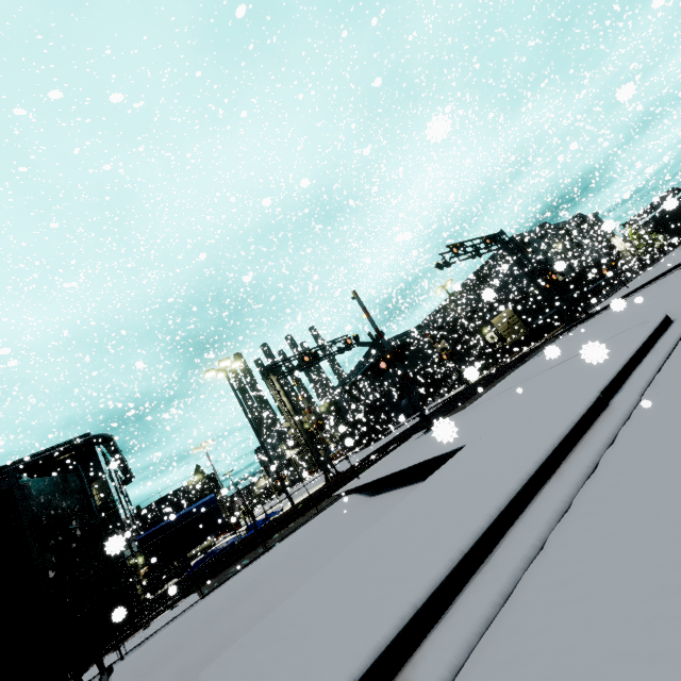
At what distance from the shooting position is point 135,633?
9.70 metres

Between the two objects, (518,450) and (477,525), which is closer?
(477,525)

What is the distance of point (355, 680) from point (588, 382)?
5.80 metres

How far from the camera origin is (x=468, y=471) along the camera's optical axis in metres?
5.23

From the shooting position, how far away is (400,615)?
2.57 metres

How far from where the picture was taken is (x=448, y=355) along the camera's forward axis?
112ft

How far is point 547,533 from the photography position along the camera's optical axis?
2924 millimetres

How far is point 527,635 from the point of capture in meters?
2.13

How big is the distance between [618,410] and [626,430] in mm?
614

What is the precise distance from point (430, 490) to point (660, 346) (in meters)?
4.96

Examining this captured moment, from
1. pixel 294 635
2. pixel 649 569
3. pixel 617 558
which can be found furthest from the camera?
pixel 294 635

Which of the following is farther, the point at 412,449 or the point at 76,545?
the point at 412,449

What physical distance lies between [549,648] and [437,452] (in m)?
6.58

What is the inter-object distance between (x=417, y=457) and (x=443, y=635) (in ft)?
24.7

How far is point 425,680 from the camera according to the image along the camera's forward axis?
7.13 feet

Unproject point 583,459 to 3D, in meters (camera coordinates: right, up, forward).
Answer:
(2.68, -1.31, 3.76)

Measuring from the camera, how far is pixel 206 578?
36.0ft

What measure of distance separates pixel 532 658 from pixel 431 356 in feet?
167

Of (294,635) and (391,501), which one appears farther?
(391,501)

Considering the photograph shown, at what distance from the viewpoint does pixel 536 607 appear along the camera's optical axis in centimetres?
229

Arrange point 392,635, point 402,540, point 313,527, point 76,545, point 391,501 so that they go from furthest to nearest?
point 313,527
point 391,501
point 76,545
point 402,540
point 392,635

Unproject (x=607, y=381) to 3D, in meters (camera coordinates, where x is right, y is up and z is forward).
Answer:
(4.12, -0.63, 5.27)

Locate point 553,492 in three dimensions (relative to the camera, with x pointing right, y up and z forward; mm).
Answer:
(2164, -1538, 3453)
